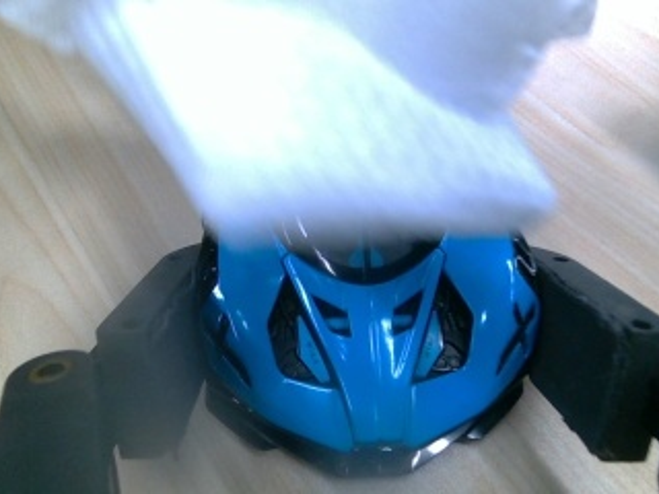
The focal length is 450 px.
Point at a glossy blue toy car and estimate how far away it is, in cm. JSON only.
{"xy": [369, 334], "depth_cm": 7.2}
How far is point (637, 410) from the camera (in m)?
0.06
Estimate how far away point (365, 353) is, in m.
0.07
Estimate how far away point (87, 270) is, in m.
0.11
